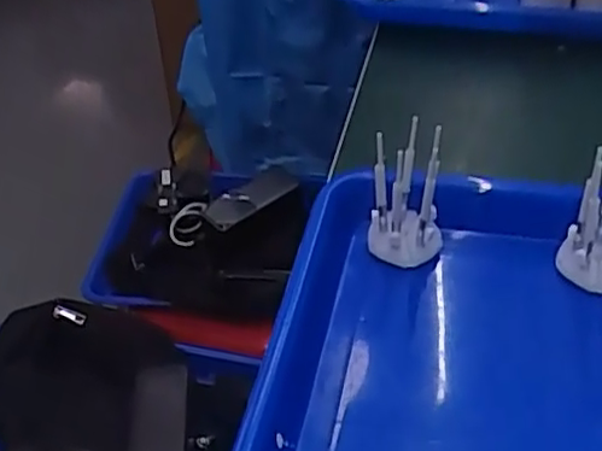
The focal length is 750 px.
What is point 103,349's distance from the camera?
0.784 meters

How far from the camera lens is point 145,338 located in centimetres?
79.4

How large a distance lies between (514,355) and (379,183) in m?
0.115

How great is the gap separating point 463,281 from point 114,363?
461 mm

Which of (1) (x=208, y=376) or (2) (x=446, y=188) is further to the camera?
(1) (x=208, y=376)

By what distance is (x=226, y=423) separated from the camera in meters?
0.768

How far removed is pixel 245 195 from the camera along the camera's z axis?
3.013 feet

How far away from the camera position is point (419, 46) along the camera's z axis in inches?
22.96

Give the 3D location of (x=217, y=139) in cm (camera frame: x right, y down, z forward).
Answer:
(-12.3, -12.7, 111.4)

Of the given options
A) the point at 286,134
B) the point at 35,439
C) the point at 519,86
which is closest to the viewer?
the point at 519,86

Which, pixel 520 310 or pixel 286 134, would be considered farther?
pixel 286 134

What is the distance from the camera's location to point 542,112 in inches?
25.71

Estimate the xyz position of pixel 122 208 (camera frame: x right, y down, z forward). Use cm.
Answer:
(-23.3, -2.3, 98.4)

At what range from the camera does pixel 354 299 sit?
394 millimetres

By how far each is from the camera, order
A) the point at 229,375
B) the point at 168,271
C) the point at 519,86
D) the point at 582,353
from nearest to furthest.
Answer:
the point at 582,353 < the point at 519,86 < the point at 229,375 < the point at 168,271

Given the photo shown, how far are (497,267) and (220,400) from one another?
1.440 feet

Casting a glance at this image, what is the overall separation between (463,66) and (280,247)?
1.182 ft

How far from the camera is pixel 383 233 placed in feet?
1.324

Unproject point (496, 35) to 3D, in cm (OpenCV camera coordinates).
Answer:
(15.3, -14.9, 59.1)

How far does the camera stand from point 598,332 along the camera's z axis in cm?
38.5

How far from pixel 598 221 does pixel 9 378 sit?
593 millimetres

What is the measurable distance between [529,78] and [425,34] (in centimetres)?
10.5

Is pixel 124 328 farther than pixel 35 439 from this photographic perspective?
Yes
